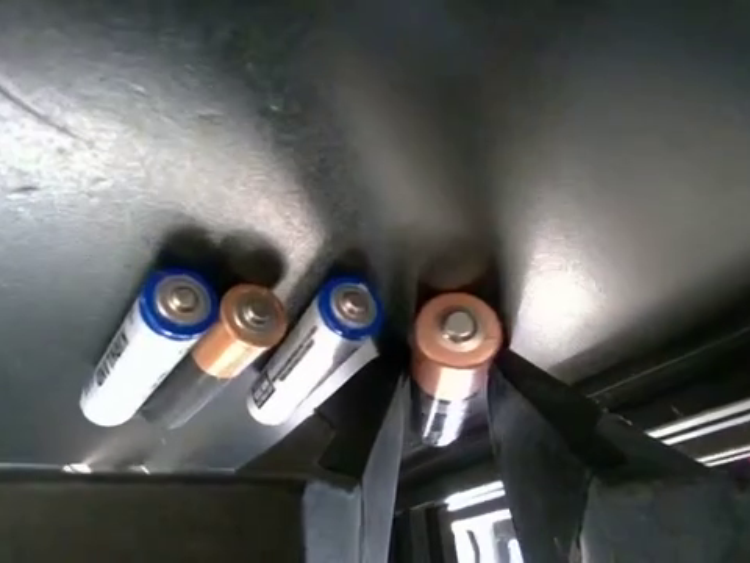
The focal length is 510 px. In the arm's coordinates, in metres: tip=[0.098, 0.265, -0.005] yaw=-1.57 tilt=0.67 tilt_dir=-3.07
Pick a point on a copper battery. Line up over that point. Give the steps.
Copper battery: pixel (450, 352)
Where the gripper would land: (437, 371)
Gap right in the picture ≈ 0.000 m
Gap up in the picture ≈ 0.022 m
Picture right, in the arm's axes = (cos(yaw), sin(yaw)) = (cos(-1.57), sin(-1.57)) = (0.001, -1.000)
Picture up, in the arm's axes = (-sin(yaw), cos(yaw)) = (1.000, 0.001)
Move = gap right × picture right + gap up × picture up = 0.000 × (0.001, -1.000) + 0.022 × (1.000, 0.001) = (0.022, 0.000) m
New position = tip + move = (0.098, 0.265) + (0.022, 0.000) = (0.120, 0.265) m
Length of the move = √(0.022² + 0.000²) = 0.022 m
Lined up before moving (within 0.02 m)? 0.022 ≥ 0.02, so no
